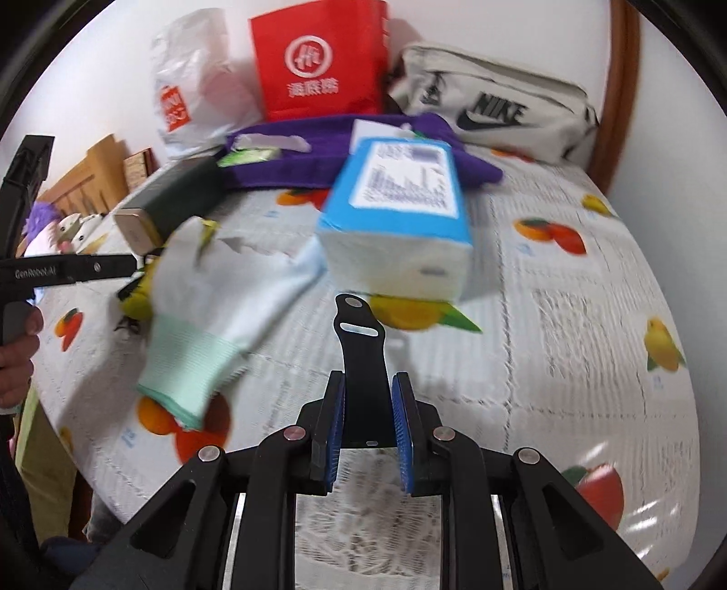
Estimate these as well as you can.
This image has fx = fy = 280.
Between the spot at x=206, y=440 and the Nike bag at pixel x=495, y=114, the one closer to the camera is the spot at x=206, y=440.
The black watch strap at pixel x=361, y=345 lies at roughly 143 millimetres from the camera.
The black watch strap at pixel x=361, y=345 and the mint cuff at pixel x=189, y=363 sit about 109 millimetres from each other.
Looking at the blue tissue pack at pixel x=400, y=204 and the spot at x=306, y=473, what sits nearer the lens is the spot at x=306, y=473.
